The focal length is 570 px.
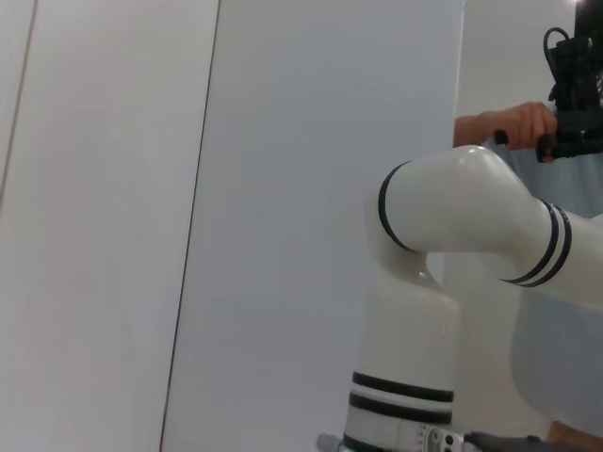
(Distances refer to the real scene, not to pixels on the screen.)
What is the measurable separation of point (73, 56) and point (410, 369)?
0.441 meters

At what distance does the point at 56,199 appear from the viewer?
0.565m

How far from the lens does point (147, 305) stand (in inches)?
29.70

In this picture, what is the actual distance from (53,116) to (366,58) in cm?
49.0

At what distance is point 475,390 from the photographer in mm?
1816

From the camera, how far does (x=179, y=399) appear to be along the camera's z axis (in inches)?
32.37

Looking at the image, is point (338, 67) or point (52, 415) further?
point (338, 67)

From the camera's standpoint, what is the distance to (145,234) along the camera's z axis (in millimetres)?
738

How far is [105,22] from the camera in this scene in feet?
2.059

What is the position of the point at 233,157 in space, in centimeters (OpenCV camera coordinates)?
(-9.5, -10.9, 87.6)

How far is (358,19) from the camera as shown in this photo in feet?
2.908

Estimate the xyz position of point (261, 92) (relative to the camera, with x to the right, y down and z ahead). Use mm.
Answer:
(-52, -210, 888)

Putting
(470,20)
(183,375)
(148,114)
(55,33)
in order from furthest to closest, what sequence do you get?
1. (470,20)
2. (183,375)
3. (148,114)
4. (55,33)

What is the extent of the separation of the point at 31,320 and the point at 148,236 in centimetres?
22.7

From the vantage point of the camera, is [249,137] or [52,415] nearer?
[52,415]

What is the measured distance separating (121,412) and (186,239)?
0.857 ft

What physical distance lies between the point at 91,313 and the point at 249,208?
0.299 meters

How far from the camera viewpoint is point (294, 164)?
861mm

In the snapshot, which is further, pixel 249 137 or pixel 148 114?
pixel 249 137

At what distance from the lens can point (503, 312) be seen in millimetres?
1804

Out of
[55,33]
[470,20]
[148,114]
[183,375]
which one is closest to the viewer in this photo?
[55,33]

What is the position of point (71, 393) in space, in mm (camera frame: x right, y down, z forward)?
(-234, 172, 605)

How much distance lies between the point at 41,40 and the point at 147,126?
20.4cm
